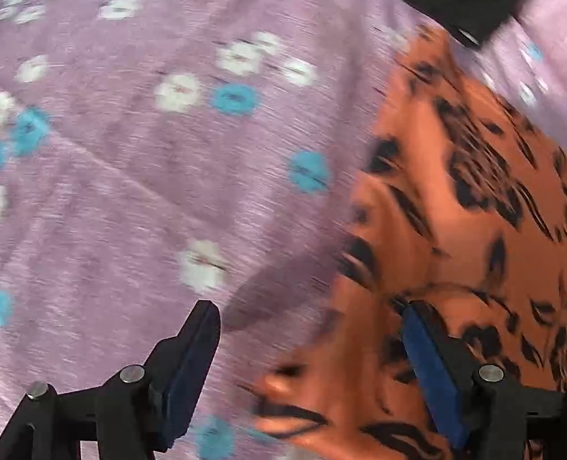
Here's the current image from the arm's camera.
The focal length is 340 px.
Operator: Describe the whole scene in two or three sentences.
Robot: A bunched-up orange cloth with a black leafy print lies on the right side of a purple fabric surface dotted with white and blue flowers. Dark gripper parts reach in from the bottom edge, and part of a black object shows at the top right.
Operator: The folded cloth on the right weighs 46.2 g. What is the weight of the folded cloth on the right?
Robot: 46.2 g
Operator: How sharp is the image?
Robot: It is rather soft and blurry, with little fine detail in the printed patterns.
Operator: At what distance from the camera does pixel (156, 18) appear?
Robot: 17.9 centimetres
Operator: Where along the depth axis is the purple flowered bedsheet at (114, 169), counting from the camera?
Robot: 14.5 centimetres
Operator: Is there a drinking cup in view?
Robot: No, there isn't.
